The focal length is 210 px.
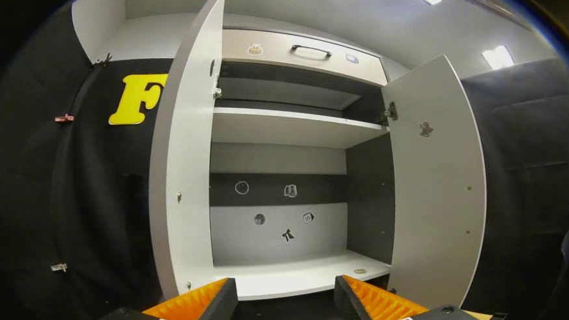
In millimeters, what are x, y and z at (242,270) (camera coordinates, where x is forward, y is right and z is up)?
(496, -118, -345)

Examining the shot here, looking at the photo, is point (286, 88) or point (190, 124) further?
point (286, 88)

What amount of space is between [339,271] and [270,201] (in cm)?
32.8

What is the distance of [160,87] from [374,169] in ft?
3.150

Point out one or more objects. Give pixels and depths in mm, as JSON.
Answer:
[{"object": "open cabinet", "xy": [298, 276], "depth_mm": 457}]

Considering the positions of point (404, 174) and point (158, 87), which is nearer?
point (404, 174)

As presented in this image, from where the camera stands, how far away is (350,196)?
0.714 metres

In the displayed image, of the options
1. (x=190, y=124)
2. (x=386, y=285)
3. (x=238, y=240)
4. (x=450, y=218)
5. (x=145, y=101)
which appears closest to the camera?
(x=190, y=124)

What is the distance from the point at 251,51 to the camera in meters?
0.465

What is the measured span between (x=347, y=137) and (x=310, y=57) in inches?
11.52

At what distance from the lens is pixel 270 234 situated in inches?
24.91

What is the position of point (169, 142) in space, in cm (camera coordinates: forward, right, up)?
(14.2, -8.8, 1.7)

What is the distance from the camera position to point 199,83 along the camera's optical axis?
233mm

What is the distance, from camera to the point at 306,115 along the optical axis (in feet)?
1.582

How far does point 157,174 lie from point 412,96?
54.5 cm

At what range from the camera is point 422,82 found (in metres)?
0.393

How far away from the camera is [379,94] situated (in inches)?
22.09

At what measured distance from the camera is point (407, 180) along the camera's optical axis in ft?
1.479
